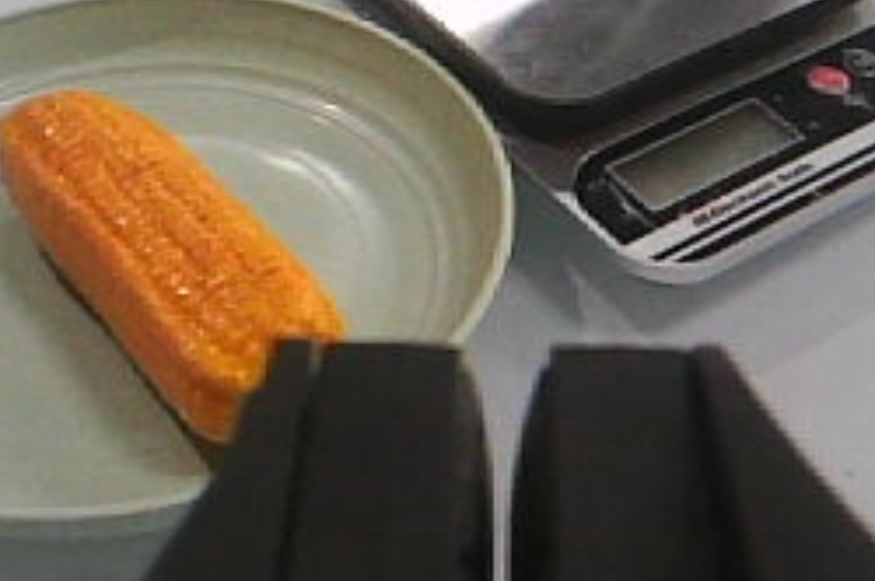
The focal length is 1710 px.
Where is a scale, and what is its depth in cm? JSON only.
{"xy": [687, 50], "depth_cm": 47.7}
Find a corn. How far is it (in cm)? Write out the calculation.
Position in the image: (180, 271)
Opposite edges: (88, 302), (222, 185)
Apparent span = sqrt((222 - 88)^2 + (302 - 185)^2) = 178 px
Real span ≈ 4.2 cm
Distance from the camera = focal length * real span / apparent span = 1710 * 4.2 / 178 = 40.3 cm
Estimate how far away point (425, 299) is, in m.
0.431
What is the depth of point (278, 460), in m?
0.097
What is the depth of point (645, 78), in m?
0.469
